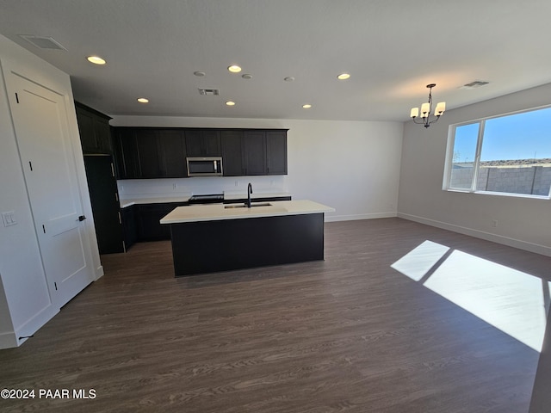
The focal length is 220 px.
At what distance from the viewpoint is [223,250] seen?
10.3ft

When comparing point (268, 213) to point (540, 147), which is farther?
point (540, 147)

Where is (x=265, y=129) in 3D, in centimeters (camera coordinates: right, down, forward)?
(-23, -180, 503)

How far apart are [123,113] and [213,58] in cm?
327

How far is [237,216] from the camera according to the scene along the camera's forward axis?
292 centimetres

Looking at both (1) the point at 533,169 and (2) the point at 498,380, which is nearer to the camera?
(2) the point at 498,380

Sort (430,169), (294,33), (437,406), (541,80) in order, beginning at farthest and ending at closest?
(430,169), (541,80), (294,33), (437,406)

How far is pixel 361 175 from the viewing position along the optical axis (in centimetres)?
611

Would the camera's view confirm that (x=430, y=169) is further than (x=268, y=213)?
Yes

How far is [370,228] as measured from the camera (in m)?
5.30

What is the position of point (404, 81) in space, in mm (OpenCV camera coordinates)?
(1861, -1811, 3121)

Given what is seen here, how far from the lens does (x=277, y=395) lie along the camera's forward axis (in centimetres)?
143

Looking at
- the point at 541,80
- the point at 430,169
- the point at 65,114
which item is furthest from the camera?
the point at 430,169

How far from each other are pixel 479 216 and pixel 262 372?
525 cm

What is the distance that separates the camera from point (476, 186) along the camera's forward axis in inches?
180

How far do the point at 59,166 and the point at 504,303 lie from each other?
5153mm

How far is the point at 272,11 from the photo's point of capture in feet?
5.58

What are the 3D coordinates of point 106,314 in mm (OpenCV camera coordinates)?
(-1804, 1152, 2303)

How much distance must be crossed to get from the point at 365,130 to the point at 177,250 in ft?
18.1

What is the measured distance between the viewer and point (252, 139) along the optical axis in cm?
501

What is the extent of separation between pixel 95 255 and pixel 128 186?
2294 millimetres

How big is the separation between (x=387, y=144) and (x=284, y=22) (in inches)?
209

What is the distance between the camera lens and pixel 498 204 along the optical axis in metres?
4.12
